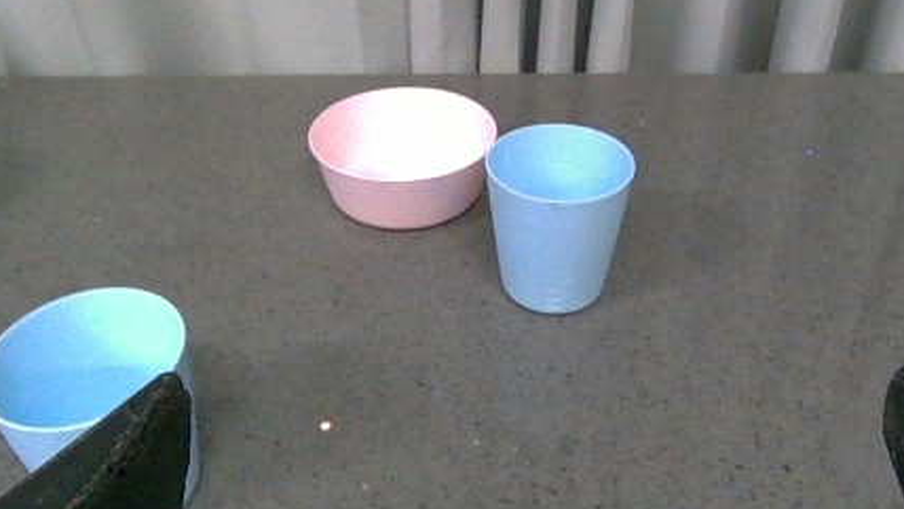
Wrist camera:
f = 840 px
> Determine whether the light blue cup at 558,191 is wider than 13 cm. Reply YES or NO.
NO
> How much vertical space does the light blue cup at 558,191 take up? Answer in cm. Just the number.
8.1
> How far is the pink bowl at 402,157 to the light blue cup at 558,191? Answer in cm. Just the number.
15.2
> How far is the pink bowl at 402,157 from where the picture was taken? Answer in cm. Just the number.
59.1
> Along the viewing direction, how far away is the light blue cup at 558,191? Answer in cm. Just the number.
47.7
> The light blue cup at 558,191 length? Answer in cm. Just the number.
10.4
